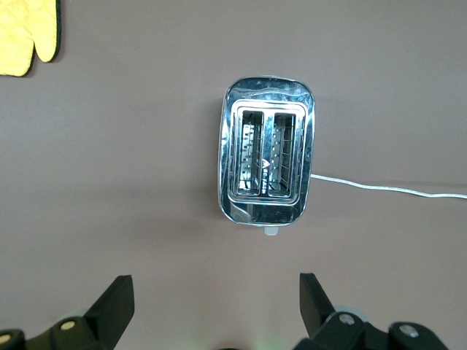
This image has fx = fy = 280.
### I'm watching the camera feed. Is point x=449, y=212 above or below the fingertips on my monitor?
In the frame, point x=449, y=212 is above the fingertips.

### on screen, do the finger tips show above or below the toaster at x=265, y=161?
The finger tips appear below the toaster at x=265, y=161 in the picture.

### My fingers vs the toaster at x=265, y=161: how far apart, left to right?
6.5 centimeters to the right, roughly.

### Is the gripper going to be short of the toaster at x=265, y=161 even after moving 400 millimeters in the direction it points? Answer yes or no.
No.

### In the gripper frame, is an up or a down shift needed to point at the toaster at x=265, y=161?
It's up in the gripper's frame.

